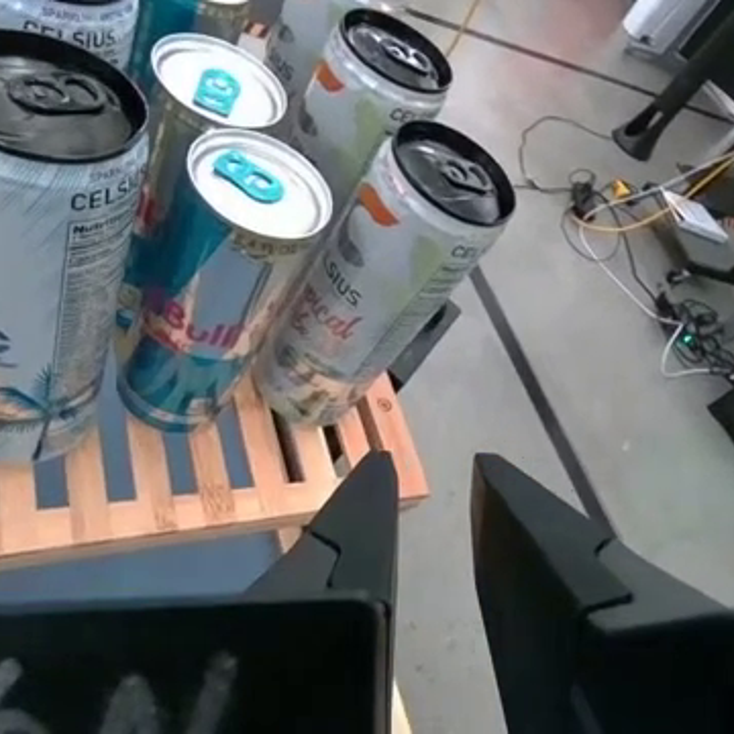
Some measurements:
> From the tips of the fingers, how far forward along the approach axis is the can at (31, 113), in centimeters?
Approximately 8.5 centimeters.
